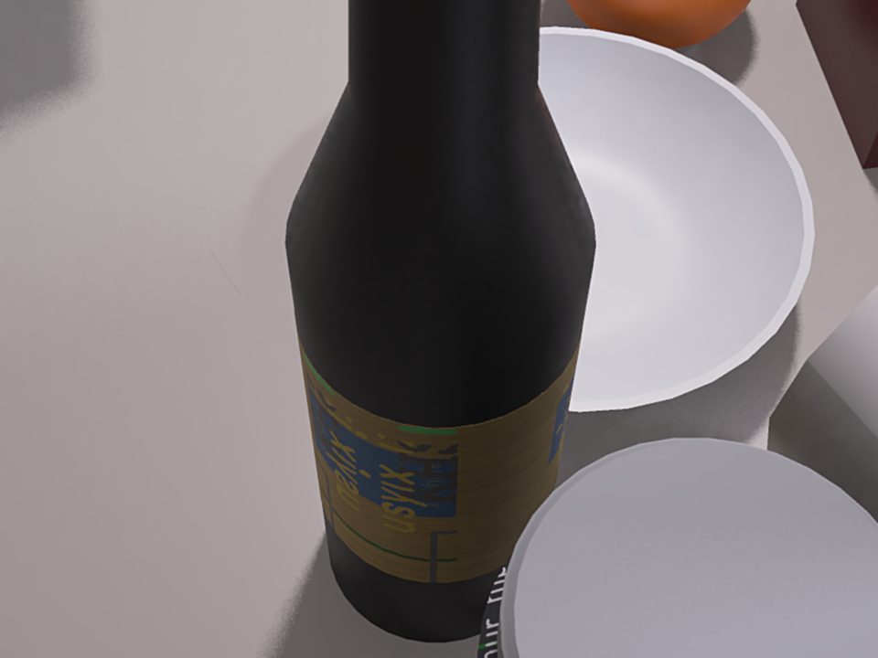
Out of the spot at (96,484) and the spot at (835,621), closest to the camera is the spot at (835,621).
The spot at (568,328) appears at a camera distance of 253 mm.
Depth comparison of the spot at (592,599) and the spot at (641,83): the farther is the spot at (641,83).
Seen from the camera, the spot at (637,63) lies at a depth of 440 mm.
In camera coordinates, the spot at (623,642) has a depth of 197 mm.
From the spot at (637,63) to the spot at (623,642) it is 279 mm.
